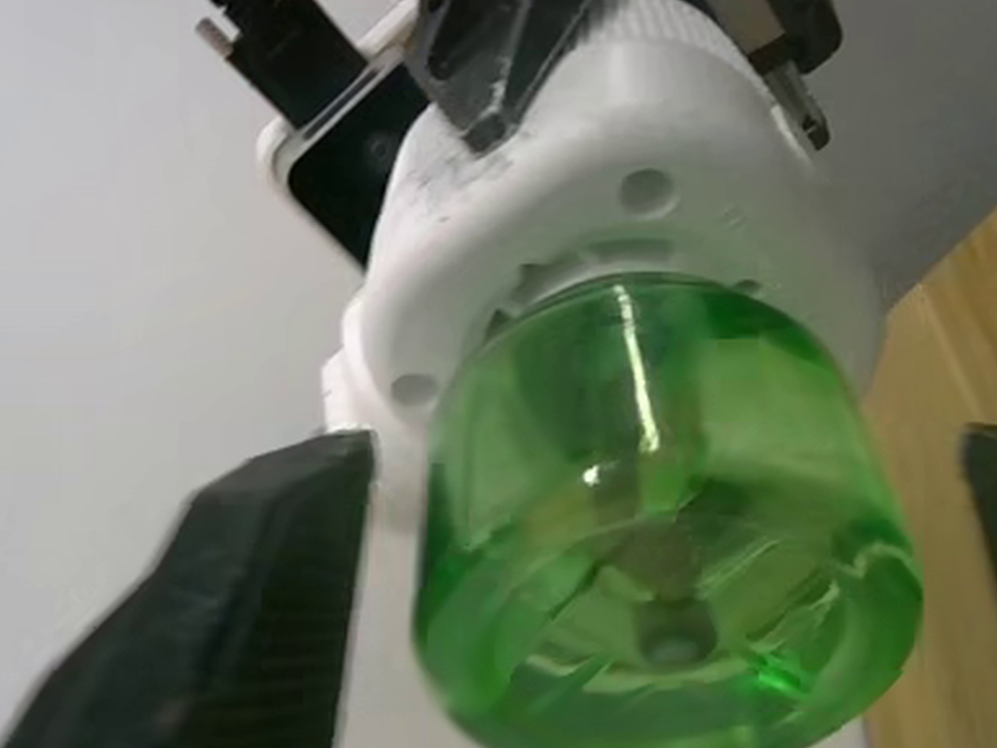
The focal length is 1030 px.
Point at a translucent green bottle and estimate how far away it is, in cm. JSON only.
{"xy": [672, 586], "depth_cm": 9.4}
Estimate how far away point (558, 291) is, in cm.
10.7
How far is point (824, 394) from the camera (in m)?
0.095
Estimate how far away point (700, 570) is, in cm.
9.3
